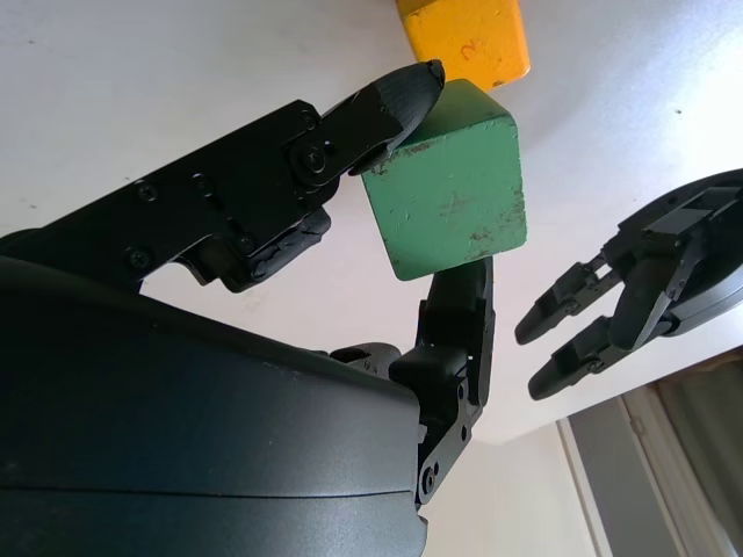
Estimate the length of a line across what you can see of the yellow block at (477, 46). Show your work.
Real span ~ 5.2 cm
Opposite edges: (412, 46), (527, 46)
Apparent span = 527 - 412 = 115 px
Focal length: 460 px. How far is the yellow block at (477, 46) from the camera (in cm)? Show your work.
Distance from the camera = focal length * real span / apparent span = 460 * 5.2 / 115 = 20.8 cm
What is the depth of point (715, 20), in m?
0.287
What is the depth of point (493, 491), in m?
0.878
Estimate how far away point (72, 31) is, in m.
0.279
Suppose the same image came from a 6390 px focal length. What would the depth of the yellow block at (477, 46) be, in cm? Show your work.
Distance from the camera = focal length * real span / apparent span = 6390 * 5.2 / 115 = 288.9 cm
